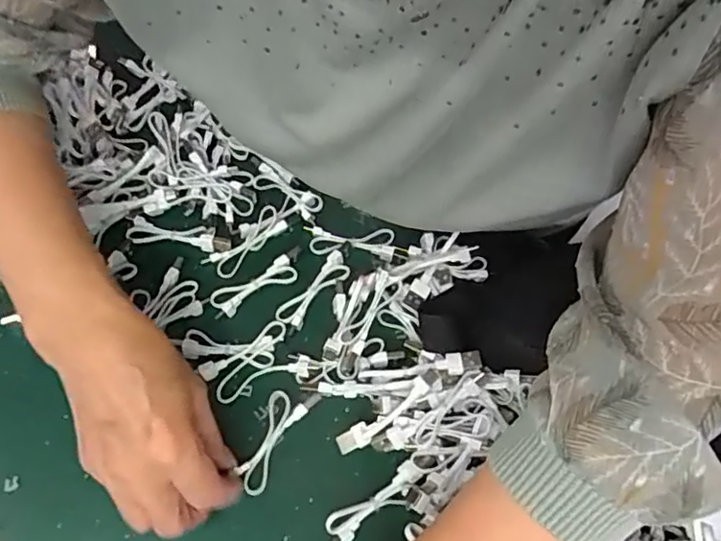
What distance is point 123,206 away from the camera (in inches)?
17.05

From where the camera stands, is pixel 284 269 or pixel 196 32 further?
pixel 284 269

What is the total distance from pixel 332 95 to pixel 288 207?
16.7 cm

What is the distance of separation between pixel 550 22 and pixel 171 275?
0.298 m

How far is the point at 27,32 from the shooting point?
31.7 centimetres

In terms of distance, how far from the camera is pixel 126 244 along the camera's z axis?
42.6 cm

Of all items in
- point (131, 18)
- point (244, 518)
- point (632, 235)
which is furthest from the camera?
point (244, 518)

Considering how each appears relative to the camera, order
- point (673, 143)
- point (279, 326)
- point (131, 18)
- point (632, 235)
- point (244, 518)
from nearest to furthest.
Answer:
point (673, 143)
point (632, 235)
point (131, 18)
point (244, 518)
point (279, 326)

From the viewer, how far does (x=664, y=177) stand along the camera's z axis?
0.210 metres

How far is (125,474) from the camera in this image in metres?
0.302

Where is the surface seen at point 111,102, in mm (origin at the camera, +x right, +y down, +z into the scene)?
(-198, -134, 465)

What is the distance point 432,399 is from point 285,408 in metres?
0.096

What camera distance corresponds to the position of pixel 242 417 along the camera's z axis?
1.269 ft

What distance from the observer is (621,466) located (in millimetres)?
230

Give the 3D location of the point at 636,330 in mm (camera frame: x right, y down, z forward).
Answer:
(112, 24, 239)

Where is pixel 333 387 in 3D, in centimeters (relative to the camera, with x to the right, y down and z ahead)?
(-1.8, 7.7, 38.6)

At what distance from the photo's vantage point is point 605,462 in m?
0.232

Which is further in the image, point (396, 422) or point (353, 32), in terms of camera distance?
point (396, 422)

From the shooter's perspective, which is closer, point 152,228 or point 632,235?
point 632,235

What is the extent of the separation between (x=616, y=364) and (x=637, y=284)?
0.111ft

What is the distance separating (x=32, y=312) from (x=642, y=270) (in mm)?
297

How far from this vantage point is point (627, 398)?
23.4cm

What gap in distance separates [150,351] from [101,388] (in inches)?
1.17
